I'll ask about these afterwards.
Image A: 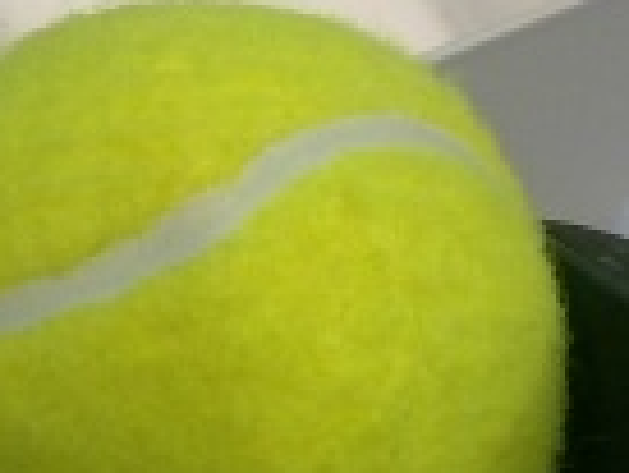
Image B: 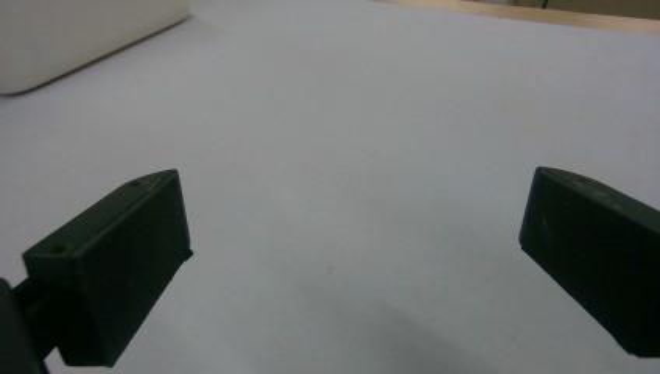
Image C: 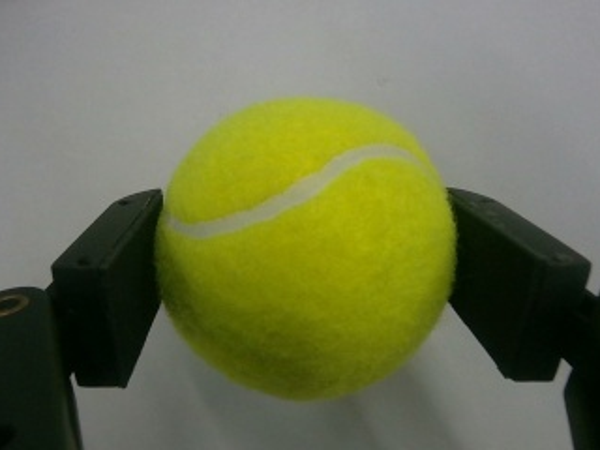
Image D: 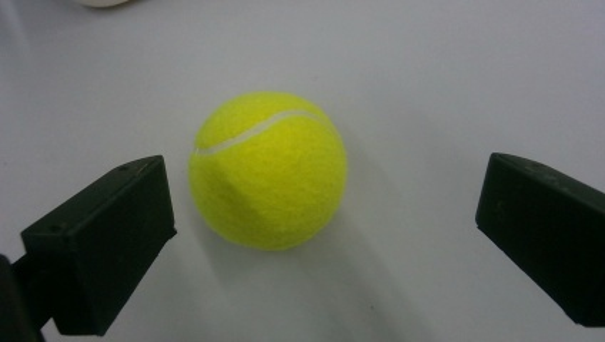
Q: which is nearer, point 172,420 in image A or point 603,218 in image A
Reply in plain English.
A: Point 172,420 in image A.
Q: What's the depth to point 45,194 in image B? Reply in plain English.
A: Depth: 21.6cm.
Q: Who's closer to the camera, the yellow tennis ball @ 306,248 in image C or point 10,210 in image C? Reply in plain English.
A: It looks like the yellow tennis ball @ 306,248 in image C is nearer.
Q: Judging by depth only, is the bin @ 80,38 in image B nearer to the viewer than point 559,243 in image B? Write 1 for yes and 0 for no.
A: 0
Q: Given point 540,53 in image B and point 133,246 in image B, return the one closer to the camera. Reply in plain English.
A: It's point 133,246 in image B.
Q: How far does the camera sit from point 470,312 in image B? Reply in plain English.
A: Maybe 13.7cm.
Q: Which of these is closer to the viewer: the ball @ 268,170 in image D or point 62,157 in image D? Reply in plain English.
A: The ball @ 268,170 in image D is nearer.
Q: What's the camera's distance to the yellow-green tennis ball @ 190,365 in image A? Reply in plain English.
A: Looks like 7.1cm.
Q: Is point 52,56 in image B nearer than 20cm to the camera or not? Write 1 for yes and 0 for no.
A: 0
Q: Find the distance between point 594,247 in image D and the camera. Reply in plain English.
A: Its depth is about 6.2cm.
